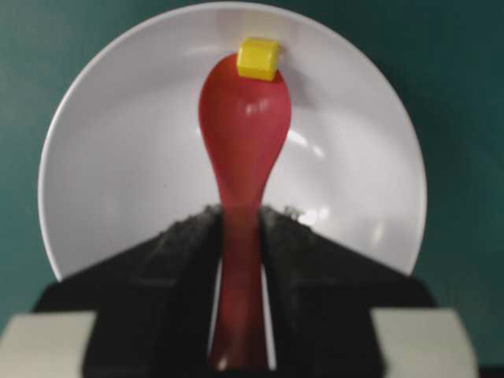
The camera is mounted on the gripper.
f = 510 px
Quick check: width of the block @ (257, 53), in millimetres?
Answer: 14 mm
